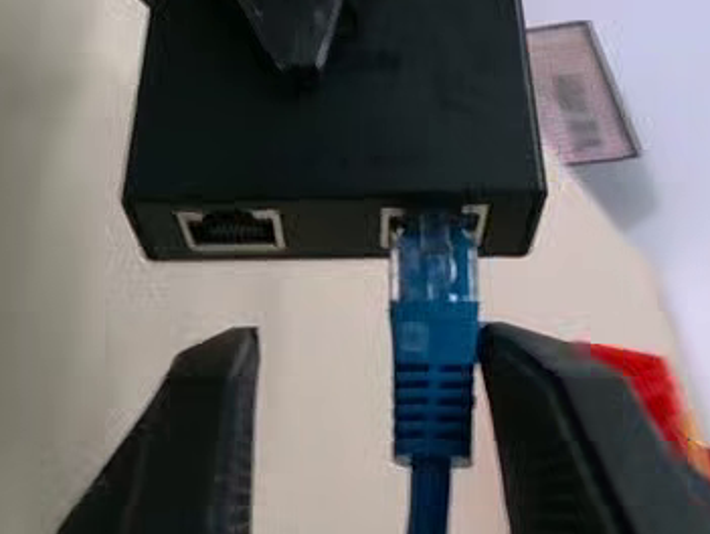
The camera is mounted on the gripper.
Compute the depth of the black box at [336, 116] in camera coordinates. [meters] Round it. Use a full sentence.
The distance from the camera to the black box at [336, 116] is 0.12 meters.
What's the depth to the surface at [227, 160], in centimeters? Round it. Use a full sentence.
From the viewpoint of this photo, the surface at [227, 160] is 11 centimeters away.
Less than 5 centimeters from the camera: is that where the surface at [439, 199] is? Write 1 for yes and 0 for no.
0
